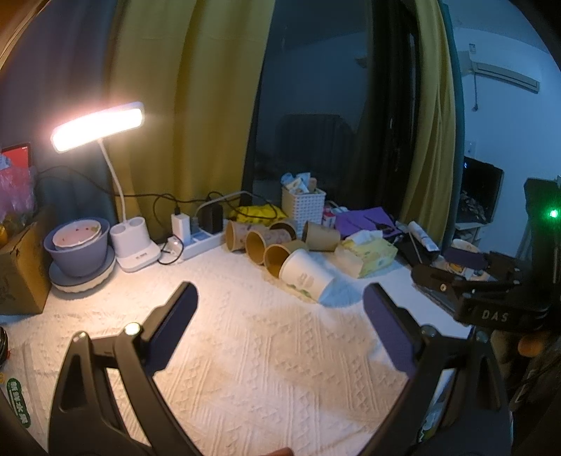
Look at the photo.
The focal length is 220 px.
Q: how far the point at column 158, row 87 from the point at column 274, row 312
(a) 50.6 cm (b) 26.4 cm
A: a
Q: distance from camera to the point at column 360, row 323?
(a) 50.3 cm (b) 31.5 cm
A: b
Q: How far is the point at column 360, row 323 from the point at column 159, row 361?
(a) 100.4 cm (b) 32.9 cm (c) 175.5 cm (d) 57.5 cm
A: b
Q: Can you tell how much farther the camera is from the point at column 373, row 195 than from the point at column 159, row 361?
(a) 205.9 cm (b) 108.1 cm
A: b
